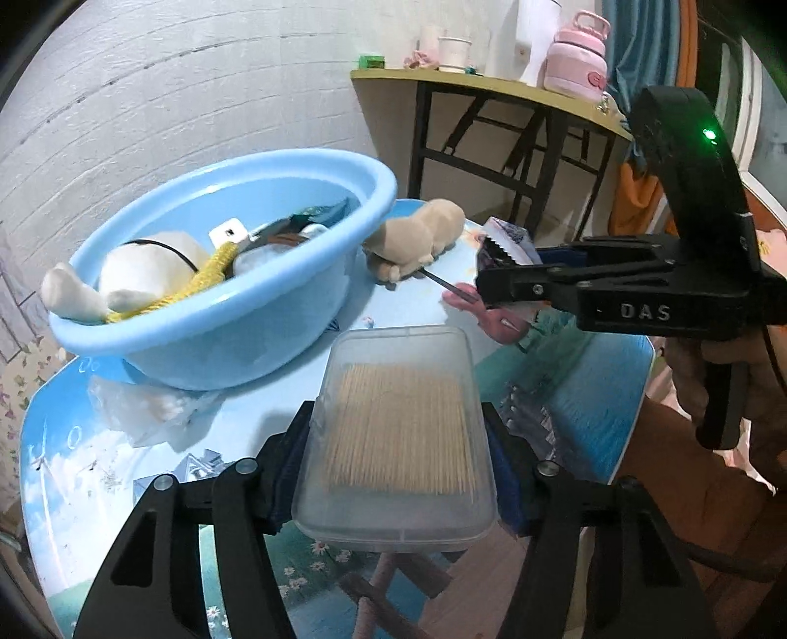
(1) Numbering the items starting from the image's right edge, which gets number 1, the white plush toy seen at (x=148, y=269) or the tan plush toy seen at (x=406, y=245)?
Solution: The tan plush toy
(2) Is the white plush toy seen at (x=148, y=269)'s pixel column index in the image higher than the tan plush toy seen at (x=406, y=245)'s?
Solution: No
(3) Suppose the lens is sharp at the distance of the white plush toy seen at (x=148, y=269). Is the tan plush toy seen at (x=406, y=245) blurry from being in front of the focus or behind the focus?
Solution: Behind the focus
